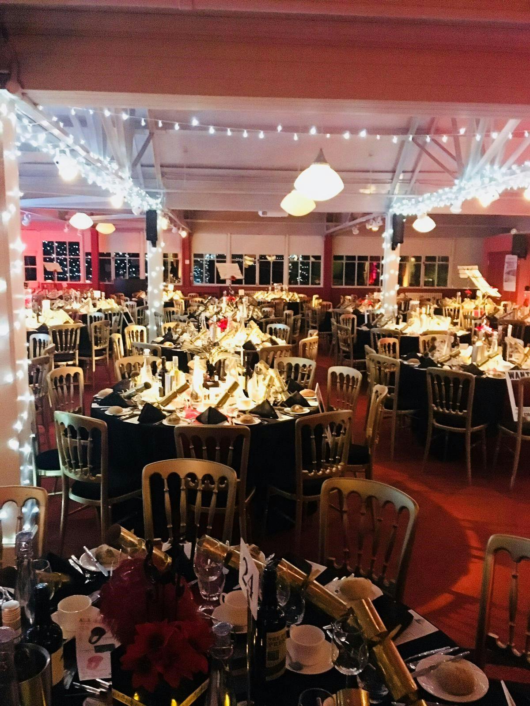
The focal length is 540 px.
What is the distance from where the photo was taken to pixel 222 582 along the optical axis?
5.35 ft

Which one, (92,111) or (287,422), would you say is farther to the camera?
(92,111)

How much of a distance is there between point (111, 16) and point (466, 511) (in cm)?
424

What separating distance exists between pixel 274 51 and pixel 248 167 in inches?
239

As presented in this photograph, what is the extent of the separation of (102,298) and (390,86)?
36.0 ft

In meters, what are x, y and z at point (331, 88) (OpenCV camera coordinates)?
(0.43, -1.73, 3.56)

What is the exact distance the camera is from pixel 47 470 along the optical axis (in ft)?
12.1

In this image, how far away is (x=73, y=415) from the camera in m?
3.23

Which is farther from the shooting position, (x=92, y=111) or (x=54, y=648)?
(x=92, y=111)

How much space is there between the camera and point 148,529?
2.24 meters

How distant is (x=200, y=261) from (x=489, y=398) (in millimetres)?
13916

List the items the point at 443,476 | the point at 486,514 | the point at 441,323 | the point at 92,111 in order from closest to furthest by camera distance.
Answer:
the point at 486,514
the point at 443,476
the point at 92,111
the point at 441,323

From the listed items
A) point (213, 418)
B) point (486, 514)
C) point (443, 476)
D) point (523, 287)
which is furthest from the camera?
point (523, 287)

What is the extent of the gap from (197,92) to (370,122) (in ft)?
17.1

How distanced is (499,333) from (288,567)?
20.5ft

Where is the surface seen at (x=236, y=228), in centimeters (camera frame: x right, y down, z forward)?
(-91, -403, 1758)

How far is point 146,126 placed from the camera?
801 cm

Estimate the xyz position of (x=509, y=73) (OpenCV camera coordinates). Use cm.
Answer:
(164, -187, 365)

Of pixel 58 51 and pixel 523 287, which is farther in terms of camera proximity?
pixel 523 287

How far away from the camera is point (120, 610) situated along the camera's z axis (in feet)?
4.03

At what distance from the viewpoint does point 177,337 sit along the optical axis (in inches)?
277

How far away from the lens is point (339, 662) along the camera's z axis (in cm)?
131

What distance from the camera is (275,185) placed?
9688 millimetres
